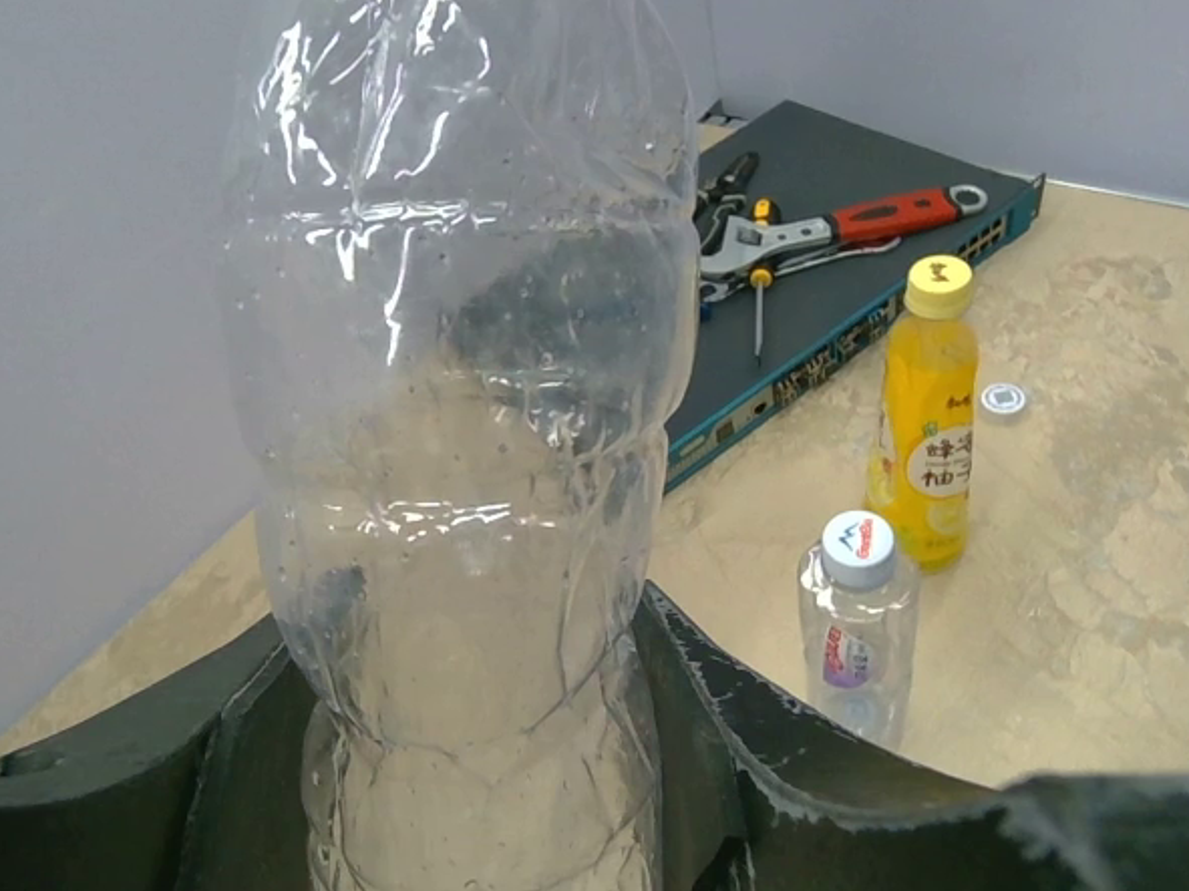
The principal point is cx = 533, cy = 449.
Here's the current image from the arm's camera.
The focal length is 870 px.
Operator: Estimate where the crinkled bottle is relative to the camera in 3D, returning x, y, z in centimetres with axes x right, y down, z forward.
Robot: (-0.7, -1.4, 8.4)
